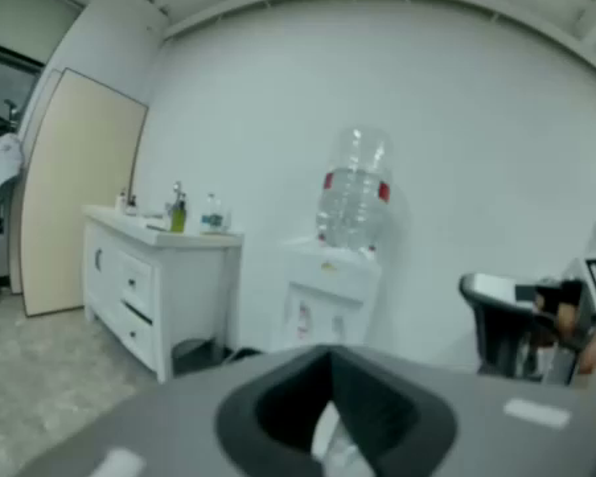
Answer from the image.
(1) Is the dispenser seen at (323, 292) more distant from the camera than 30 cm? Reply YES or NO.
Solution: YES
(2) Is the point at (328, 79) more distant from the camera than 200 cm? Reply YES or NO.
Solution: NO
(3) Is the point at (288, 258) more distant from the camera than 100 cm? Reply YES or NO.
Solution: NO
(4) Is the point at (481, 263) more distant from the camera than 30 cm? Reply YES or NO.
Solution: YES
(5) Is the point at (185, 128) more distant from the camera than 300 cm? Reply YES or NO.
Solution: NO
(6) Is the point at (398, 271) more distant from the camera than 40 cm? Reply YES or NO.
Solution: YES
